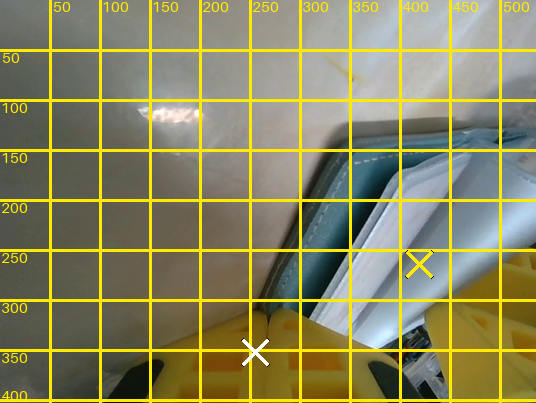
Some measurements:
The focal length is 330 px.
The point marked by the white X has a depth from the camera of 2.6 in.
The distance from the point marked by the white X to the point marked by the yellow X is 3.0 in.
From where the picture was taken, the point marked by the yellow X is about 4.6 in away.
